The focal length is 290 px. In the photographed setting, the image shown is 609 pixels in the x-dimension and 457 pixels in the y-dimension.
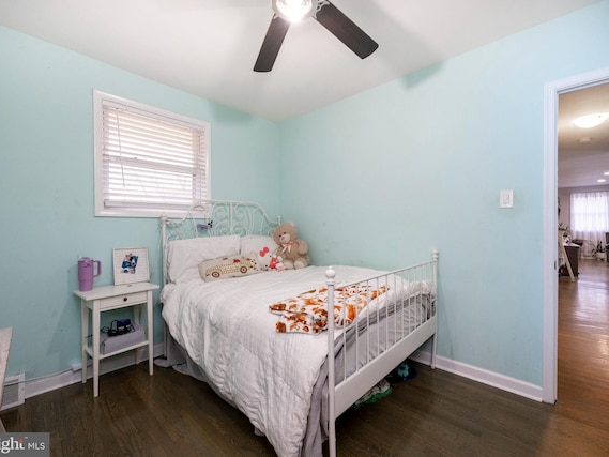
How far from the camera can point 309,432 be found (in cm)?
125

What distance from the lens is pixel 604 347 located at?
7.97ft

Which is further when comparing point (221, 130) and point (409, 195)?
point (221, 130)

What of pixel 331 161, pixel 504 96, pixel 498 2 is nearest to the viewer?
pixel 498 2

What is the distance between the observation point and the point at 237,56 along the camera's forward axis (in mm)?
2178

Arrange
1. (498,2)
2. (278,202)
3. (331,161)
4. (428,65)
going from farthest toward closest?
(278,202) → (331,161) → (428,65) → (498,2)

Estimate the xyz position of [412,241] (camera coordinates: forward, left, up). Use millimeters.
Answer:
(2370, -918, -109)

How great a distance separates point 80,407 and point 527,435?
2.62 meters

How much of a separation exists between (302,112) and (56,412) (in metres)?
3.19

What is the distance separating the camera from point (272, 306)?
1.55m

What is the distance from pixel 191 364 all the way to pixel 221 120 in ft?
7.51

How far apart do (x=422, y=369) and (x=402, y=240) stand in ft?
3.41

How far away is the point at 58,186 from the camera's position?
83.5 inches

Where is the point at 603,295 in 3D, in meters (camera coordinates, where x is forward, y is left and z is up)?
(4.05, -4.46, -1.01)

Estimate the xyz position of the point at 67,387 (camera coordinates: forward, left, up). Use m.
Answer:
(2.10, 1.66, -1.12)

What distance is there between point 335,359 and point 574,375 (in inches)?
79.6

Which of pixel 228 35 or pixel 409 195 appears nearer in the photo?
pixel 228 35

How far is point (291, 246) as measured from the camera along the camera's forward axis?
119 inches

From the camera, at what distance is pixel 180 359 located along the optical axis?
239 centimetres

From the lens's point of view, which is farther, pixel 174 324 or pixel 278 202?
pixel 278 202

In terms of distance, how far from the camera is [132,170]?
98.8 inches

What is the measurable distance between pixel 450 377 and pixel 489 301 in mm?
644

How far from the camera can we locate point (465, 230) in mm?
2087
